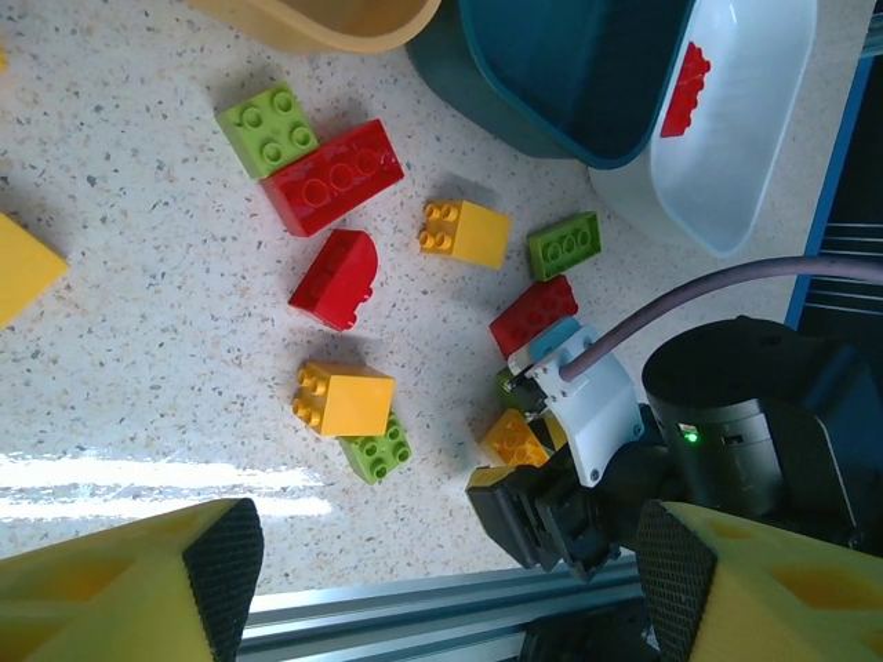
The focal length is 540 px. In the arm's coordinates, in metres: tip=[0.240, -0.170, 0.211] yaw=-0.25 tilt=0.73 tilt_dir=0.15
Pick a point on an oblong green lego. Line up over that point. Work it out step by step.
Oblong green lego: pixel (373, 455)
Spot straight below the gripper: (176, 334)
Offset right in the image ≈ 0.089 m
Offset up in the image ≈ -0.076 m
Image right, in the arm's axes = (cos(yaw), sin(yaw)) = (cos(-0.25), sin(-0.25)) = (0.969, -0.247)
Image up, in the arm's axes = (-sin(yaw), cos(yaw)) = (0.247, 0.969)
Move = offset right × image right + offset up × image up = 0.089 × (0.969, -0.247) + (-0.076) × (0.247, 0.969) = (0.067, -0.096) m
New position = tip + move = (0.240, -0.170) + (0.067, -0.096) = (0.307, -0.266) m
Length of the move = √(0.067² + (-0.096)²) = 0.117 m
Already lined up (within 0.02 m)? 0.117 ≥ 0.02, so no
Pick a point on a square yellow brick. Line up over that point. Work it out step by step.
Square yellow brick: pixel (345, 400)
Spot straight below the gripper: (176, 334)
Offset right in the image ≈ 0.069 m
Offset up in the image ≈ -0.038 m
Image right, in the arm's axes = (cos(yaw), sin(yaw)) = (cos(-0.25), sin(-0.25)) = (0.969, -0.247)
Image up, in the arm's axes = (-sin(yaw), cos(yaw)) = (0.247, 0.969)
Move = offset right × image right + offset up × image up = 0.069 × (0.969, -0.247) + (-0.038) × (0.247, 0.969) = (0.057, -0.054) m
New position = tip + move = (0.240, -0.170) + (0.057, -0.054) = (0.297, -0.224) m
Length of the move = √(0.057² + (-0.054)²) = 0.079 m
Already lined up (within 0.02 m)? 0.079 ≥ 0.02, so no
